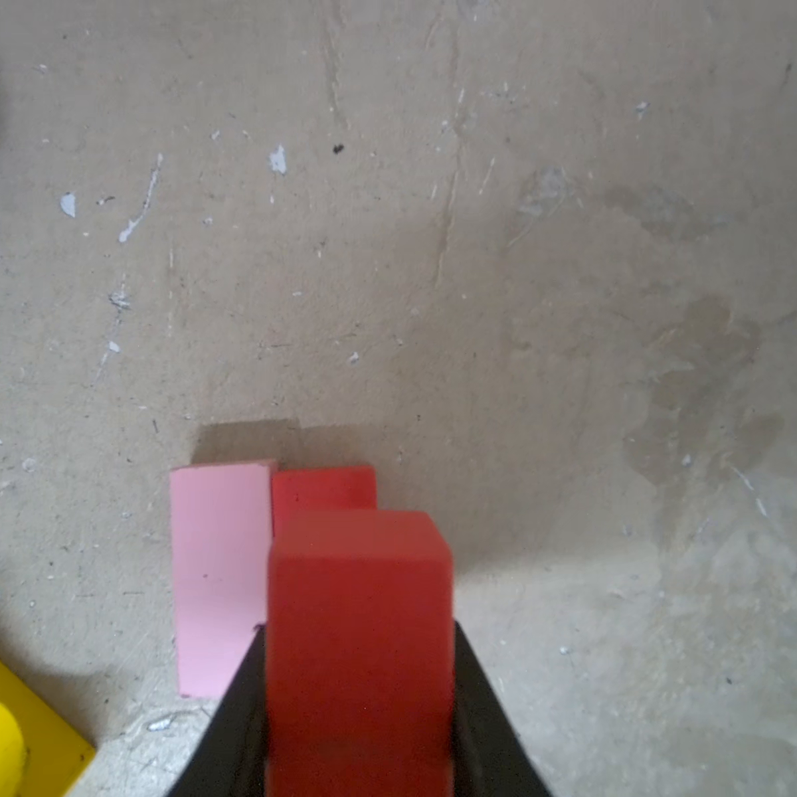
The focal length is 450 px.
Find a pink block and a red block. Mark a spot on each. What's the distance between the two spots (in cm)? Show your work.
Pink block: pixel (220, 496), depth ≈ 12.8 cm
Red block: pixel (318, 488), depth ≈ 12.7 cm
Offset in the image plane ≈ 2.8 cm
Depth offset = 12.8 − 12.7 = 0.1 cm
Straight-line distance = √(offset in the image plane² + depth offset²) = √(2.8² + 0.1²) = 2.8 cm
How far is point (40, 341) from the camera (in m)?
0.15
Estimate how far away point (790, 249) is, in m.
0.14
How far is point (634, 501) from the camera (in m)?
0.14
